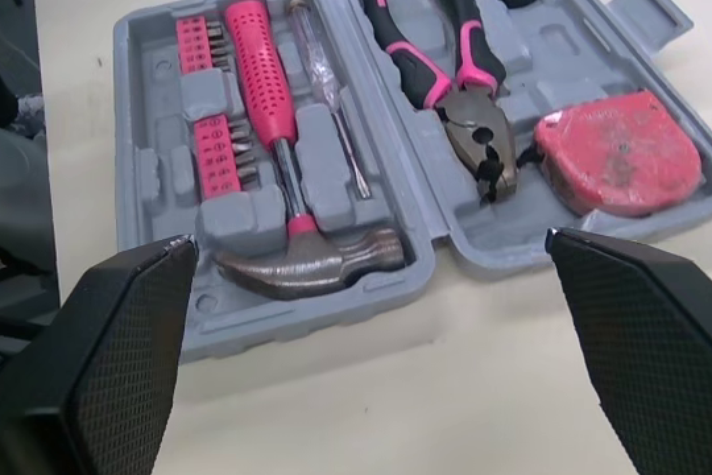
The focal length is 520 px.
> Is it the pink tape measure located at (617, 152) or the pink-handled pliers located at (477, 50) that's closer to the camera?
the pink tape measure
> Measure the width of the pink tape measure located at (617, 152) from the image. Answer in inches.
2.3 inches
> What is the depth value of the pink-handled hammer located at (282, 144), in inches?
9.4 inches
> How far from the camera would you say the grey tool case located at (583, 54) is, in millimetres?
255 millimetres
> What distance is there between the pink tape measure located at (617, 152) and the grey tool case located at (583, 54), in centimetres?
6.9 centimetres
